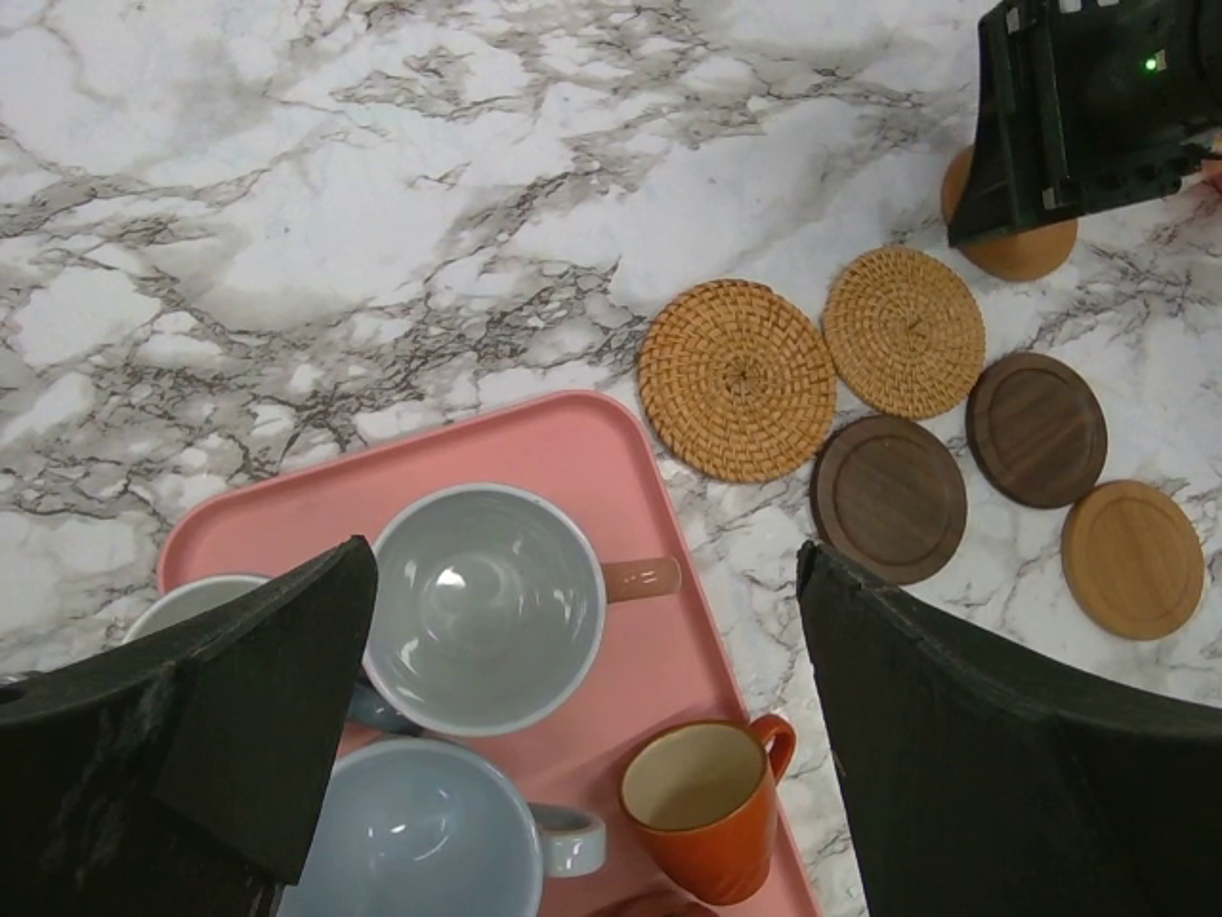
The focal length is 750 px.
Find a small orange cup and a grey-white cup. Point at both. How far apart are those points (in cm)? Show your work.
Small orange cup: pixel (697, 791), depth ≈ 31.7 cm
Grey-white cup: pixel (493, 587), depth ≈ 30.6 cm
Difference in the image plane ≈ 12.3 cm
Depth difference = 31.7 - 30.6 = 1.1 cm
Straight-line distance = √(difference in the image plane² + depth difference²) = √(12.3² + 1.1²) = 12.3 cm
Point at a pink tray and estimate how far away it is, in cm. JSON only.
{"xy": [569, 447], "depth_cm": 36.2}
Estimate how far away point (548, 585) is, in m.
0.28
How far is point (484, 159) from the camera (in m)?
0.38
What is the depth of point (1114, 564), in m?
0.41
